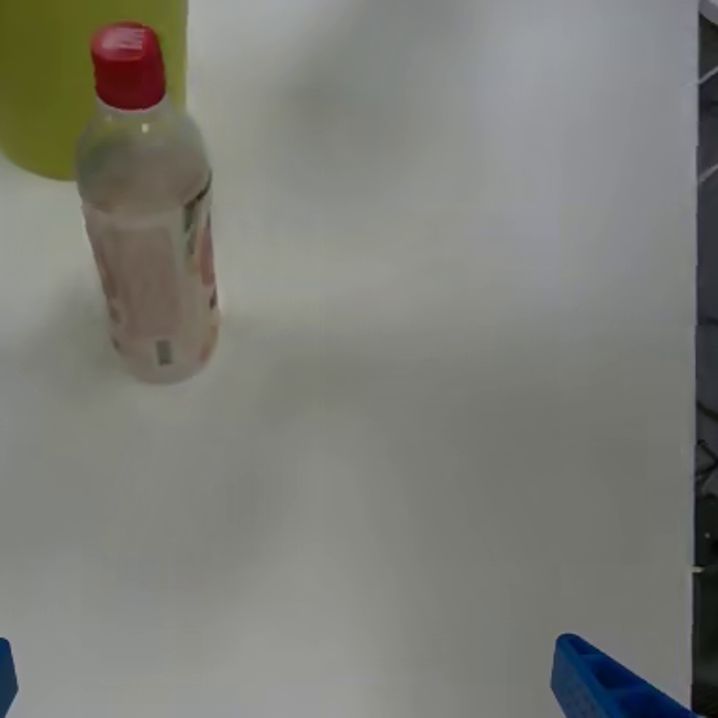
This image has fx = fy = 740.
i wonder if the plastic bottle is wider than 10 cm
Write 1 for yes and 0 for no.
0
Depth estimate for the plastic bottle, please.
35.5 cm.
